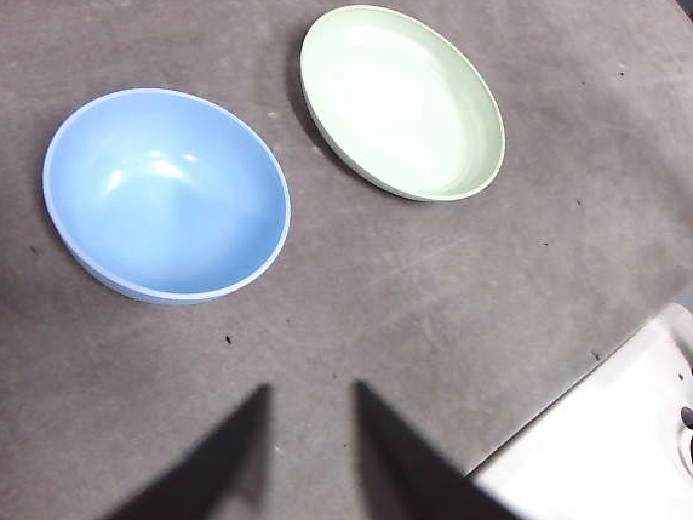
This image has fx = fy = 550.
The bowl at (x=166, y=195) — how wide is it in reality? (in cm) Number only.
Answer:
13.6
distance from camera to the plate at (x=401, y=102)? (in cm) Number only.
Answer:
49.4
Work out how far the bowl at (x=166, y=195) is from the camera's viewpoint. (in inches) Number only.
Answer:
13.9
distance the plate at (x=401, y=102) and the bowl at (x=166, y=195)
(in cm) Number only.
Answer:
24.5
